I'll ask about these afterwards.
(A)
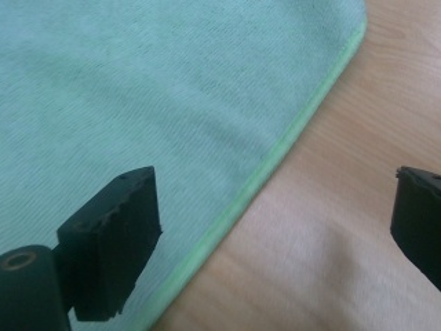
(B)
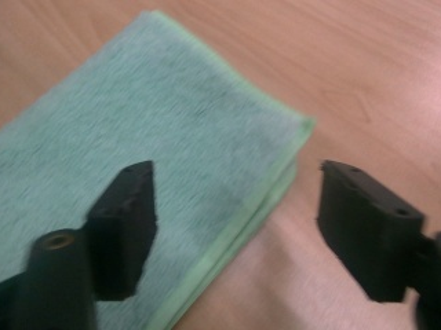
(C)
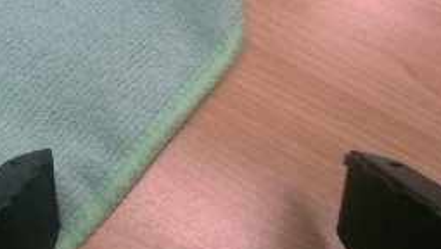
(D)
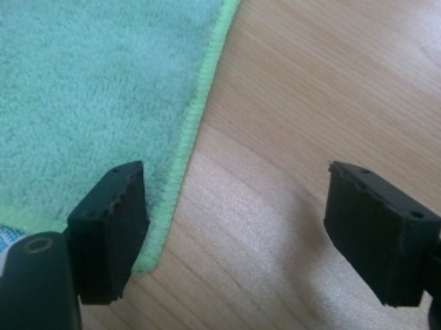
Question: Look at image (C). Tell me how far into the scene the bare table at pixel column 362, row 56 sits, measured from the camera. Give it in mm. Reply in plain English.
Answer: Seen from the camera, the bare table at pixel column 362, row 56 lies at a depth of 147mm.

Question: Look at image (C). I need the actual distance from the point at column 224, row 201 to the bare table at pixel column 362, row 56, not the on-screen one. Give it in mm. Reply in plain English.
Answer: distance from the point at column 224, row 201 to the bare table at pixel column 362, row 56 is roughly 78mm

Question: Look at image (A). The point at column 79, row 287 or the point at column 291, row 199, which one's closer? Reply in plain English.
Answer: Weighing the point at column 291, row 199 against the point at column 79, row 287 for camera distance, the nearer is the point at column 79, row 287.

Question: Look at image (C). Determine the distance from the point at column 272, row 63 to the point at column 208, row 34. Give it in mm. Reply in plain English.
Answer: The segment joining the point at column 272, row 63 and the point at column 208, row 34 has a length of 25mm.

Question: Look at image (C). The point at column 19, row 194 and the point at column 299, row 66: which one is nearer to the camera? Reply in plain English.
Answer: Comparing how far the point at column 19, row 194 and the point at column 299, row 66 are from the camera, the nearer is the point at column 19, row 194.

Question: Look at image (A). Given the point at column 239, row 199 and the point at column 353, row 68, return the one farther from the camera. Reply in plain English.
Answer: When the point at column 239, row 199 and the point at column 353, row 68 are compared by camera distance, the farther is the point at column 353, row 68.

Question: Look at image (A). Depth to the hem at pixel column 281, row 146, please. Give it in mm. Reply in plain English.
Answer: Relative to the camera, the hem at pixel column 281, row 146 sits at a depth of 145mm.

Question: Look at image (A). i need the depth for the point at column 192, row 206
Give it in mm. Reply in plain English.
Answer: The distance between the lens and the point at column 192, row 206 is 136mm.

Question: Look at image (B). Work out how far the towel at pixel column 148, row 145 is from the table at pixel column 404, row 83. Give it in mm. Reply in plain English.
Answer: The Euclidean distance from the towel at pixel column 148, row 145 to the table at pixel column 404, row 83 measures 157mm.

